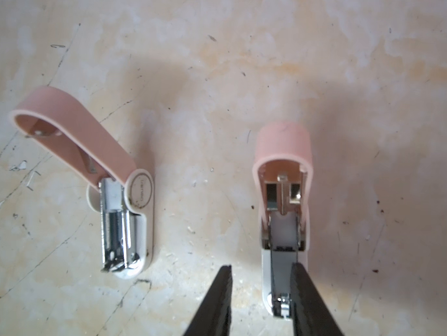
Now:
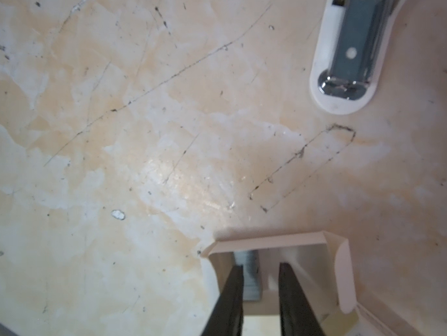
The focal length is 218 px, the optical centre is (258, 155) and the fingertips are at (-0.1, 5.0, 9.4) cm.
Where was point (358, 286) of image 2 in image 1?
out of view
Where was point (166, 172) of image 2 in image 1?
out of view
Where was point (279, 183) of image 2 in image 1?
[111, 329]
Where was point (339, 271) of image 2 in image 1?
out of view
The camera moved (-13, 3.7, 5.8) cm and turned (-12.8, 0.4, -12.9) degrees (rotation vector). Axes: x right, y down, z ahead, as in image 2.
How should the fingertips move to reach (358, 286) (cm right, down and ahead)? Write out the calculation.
Match in image 1: out of view, so can't triangulate
Estimated depth ≈ 10.7 cm
Right of the camera ≈ 4.9 cm
Down from the camera ≈ 6.0 cm
From the fingertips = (right, down, depth) - fingertips = (4.9, 6.0, 10.7) - (-0.1, 5.0, 9.4) = (5.0, 1.0, 1.3) cm
Between the fingers? maybe
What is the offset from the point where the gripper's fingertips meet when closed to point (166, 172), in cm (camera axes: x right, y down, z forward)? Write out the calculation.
Match in image 1: out of view, so can't triangulate
Estimated depth ≈ 11.4 cm
Right of the camera = (x - centre x) * depth / focal length = (166 - 258) * 11.4 / 218 = -4.8 cm
Down from the camera = (y - centre y) * depth / focal length = (172 - 155) * 11.4 / 218 = 0.9 cm
From the fingertips = (right, down, depth) - fingertips = (-4.8, 0.9, 11.4) - (-0.1, 5.0, 9.4) = (-4.7, -4.1, 2.0) cm
Between the fingers? no
